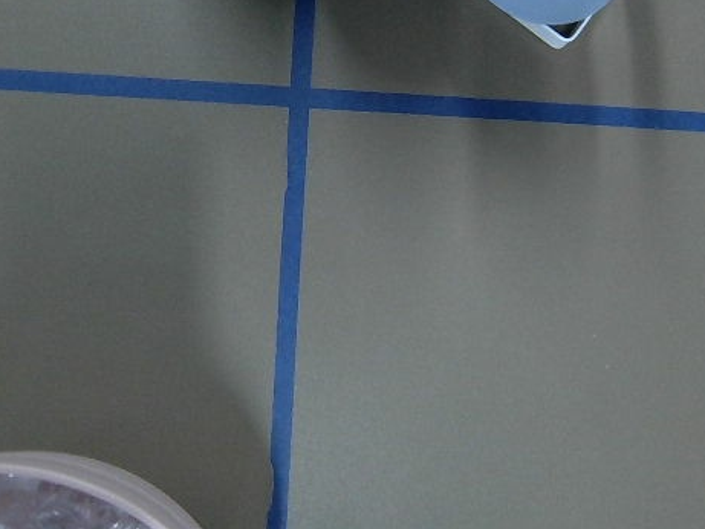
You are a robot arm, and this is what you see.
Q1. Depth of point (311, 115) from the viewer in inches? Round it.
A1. Approx. 14 in

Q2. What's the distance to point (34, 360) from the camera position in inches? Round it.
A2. Approx. 14 in

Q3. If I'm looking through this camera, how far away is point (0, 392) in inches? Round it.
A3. Approx. 14 in

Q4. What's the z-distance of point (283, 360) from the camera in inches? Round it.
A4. Approx. 14 in

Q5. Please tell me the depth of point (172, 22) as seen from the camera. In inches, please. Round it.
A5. Approx. 14 in

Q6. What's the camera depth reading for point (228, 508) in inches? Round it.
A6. Approx. 14 in

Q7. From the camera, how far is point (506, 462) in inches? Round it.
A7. Approx. 14 in

